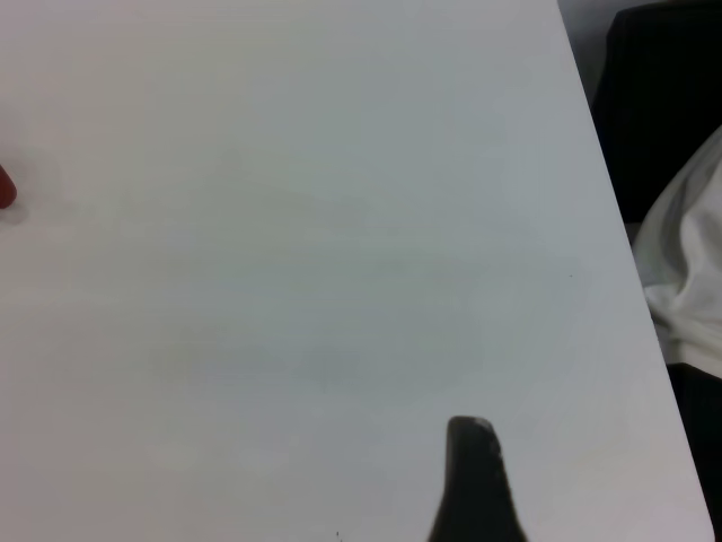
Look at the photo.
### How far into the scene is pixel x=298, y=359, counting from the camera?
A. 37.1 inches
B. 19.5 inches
B

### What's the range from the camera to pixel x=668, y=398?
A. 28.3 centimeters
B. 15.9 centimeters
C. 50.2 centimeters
C

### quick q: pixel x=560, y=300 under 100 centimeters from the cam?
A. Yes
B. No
A

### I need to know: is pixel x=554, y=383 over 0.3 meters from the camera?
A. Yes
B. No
A

